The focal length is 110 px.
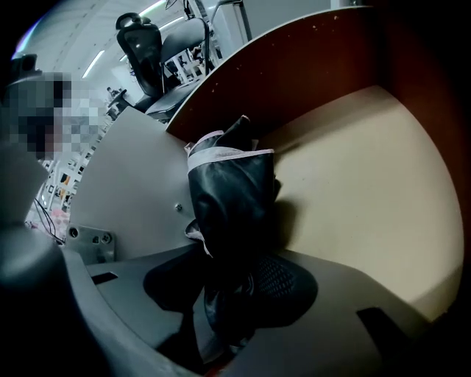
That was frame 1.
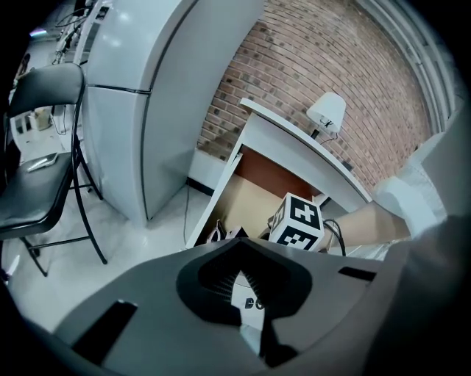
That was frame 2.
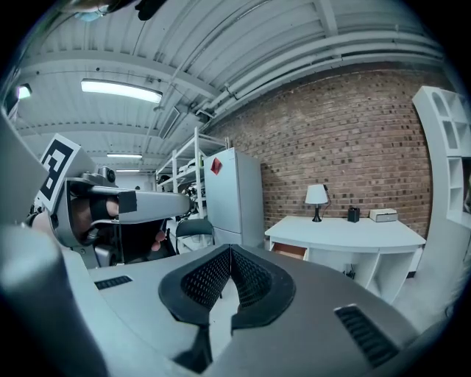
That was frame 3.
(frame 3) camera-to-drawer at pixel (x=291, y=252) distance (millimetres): 829
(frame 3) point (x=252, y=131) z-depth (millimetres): 1560
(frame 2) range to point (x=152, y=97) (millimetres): 227
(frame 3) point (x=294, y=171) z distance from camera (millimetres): 1222
